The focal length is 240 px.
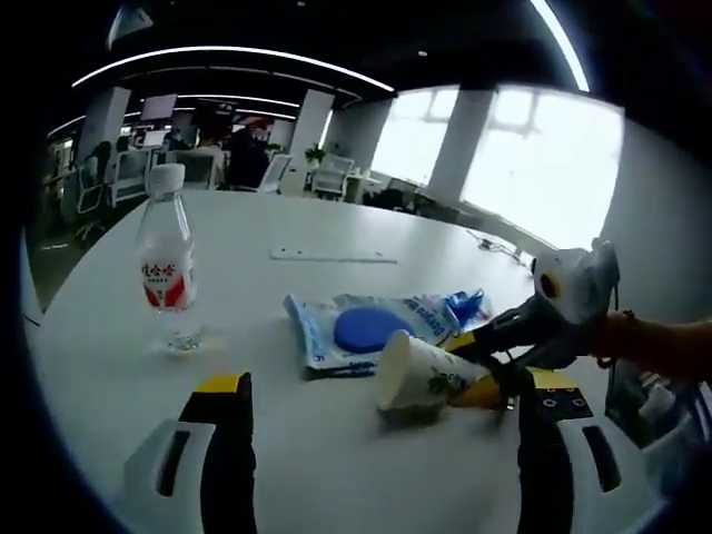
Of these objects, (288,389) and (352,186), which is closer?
(288,389)

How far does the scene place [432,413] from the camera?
20.9 centimetres

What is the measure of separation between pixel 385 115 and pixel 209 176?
364.2 cm

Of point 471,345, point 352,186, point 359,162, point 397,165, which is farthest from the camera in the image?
point 359,162

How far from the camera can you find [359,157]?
448.9cm

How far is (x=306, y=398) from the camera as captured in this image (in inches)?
7.39

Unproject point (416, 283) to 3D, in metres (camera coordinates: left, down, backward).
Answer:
(-0.078, 0.018, -0.488)

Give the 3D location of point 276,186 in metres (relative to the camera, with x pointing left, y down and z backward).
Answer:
(1.028, -0.883, -2.095)

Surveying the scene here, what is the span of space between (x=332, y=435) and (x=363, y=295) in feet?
0.801

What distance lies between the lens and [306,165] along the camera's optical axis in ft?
10.026

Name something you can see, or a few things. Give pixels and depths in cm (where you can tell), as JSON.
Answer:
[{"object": "packet", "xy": [362, 328], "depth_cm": 28.6}, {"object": "bottle", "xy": [168, 261]}, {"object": "table", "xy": [333, 467], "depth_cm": 13.4}, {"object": "cup", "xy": [417, 375], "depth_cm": 17.7}]

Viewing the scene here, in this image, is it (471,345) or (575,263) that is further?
(471,345)

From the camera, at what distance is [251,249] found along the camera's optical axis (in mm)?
405

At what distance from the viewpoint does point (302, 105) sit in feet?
14.126

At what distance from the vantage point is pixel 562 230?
1754mm

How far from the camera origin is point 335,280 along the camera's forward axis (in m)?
0.399

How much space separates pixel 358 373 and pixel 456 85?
392.9 cm

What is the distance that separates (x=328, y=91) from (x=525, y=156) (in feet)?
15.699
